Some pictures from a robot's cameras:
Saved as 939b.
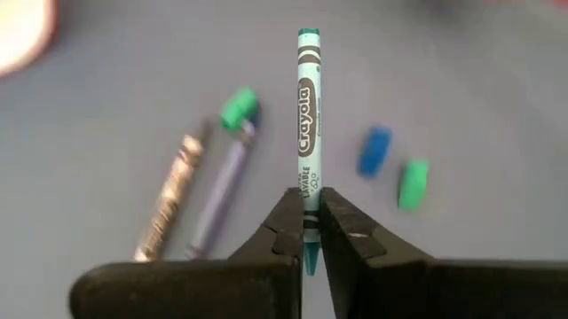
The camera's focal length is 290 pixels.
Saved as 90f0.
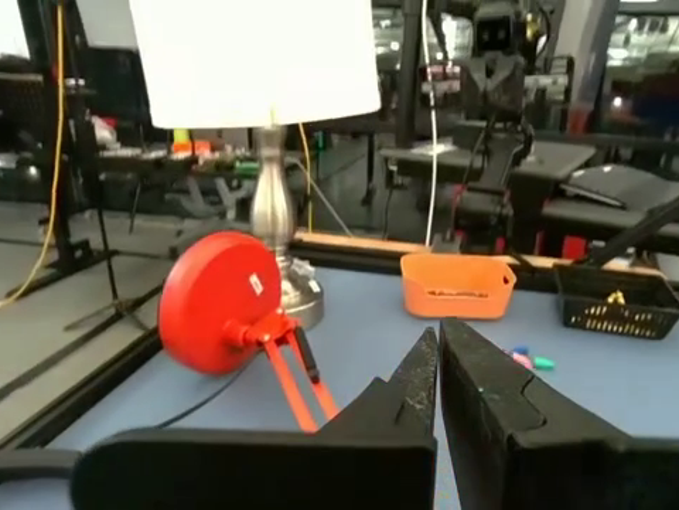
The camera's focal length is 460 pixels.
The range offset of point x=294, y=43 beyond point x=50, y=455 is sixty-seven millimetres.
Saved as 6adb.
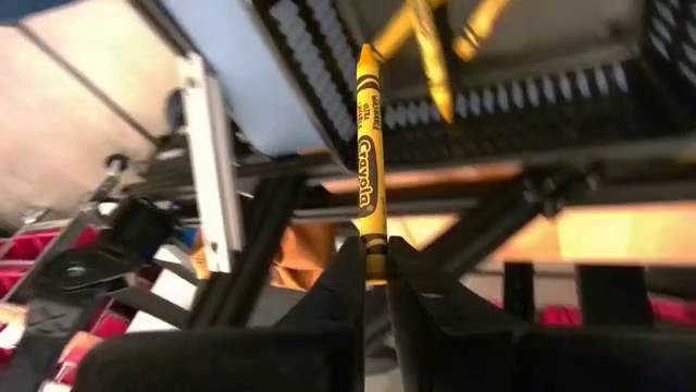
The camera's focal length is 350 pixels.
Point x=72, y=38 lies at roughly one thousand one hundred forty-four millimetres from the camera.
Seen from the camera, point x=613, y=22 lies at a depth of one hundred fifty-one millimetres.
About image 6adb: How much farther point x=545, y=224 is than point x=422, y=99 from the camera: seventy millimetres.
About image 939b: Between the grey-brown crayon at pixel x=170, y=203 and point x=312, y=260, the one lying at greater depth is the grey-brown crayon at pixel x=170, y=203.
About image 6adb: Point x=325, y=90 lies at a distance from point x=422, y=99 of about sixty-three millimetres.
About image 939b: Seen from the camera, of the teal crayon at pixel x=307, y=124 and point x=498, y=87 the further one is point x=498, y=87.
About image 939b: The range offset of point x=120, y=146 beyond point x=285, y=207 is sixty-two millimetres.
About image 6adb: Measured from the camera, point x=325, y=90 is one hundred eighty-three millimetres away.
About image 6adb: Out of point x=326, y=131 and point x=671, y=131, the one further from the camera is point x=326, y=131.
